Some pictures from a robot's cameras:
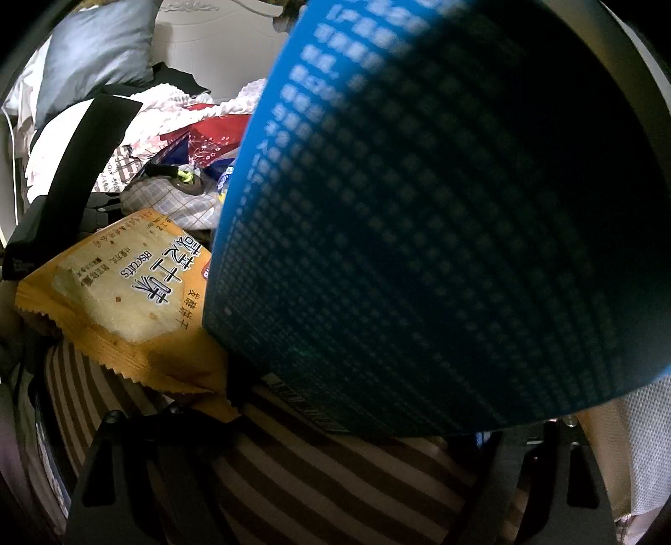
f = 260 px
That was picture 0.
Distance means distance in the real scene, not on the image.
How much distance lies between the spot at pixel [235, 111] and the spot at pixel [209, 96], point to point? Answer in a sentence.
I'd say 0.317 m.

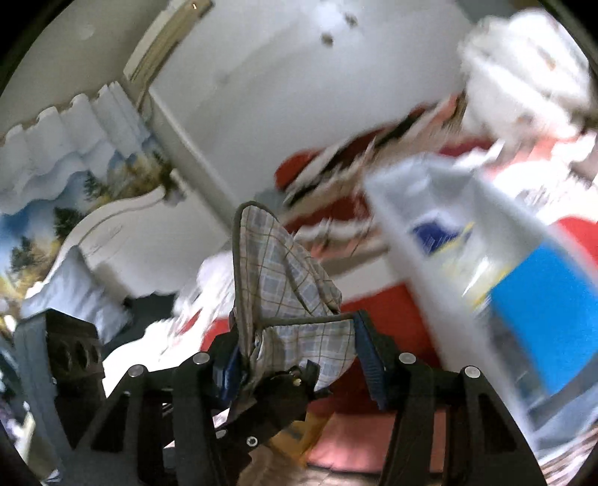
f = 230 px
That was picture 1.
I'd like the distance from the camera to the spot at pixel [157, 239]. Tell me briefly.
Looks like 1.087 m.

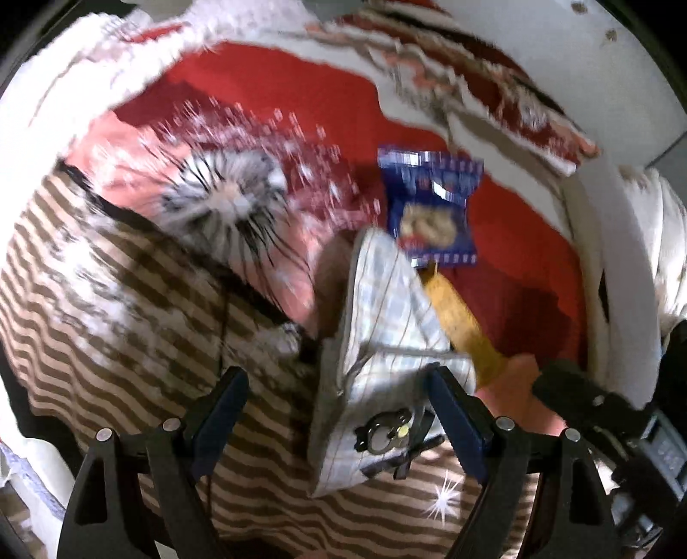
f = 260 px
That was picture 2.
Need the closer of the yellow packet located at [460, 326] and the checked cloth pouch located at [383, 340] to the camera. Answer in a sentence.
Pretty sure it's the checked cloth pouch.

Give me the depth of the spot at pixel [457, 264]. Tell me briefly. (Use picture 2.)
Approximately 0.169 m.

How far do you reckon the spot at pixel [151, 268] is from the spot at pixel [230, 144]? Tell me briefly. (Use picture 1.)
Somewhere around 0.840 m.

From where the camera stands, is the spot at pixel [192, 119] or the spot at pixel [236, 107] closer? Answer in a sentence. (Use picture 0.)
The nearer one is the spot at pixel [192, 119].

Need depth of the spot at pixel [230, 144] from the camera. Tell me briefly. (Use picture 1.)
Roughly 1.219 m.

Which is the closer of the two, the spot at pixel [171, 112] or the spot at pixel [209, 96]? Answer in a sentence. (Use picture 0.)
The spot at pixel [171, 112] sits closer.

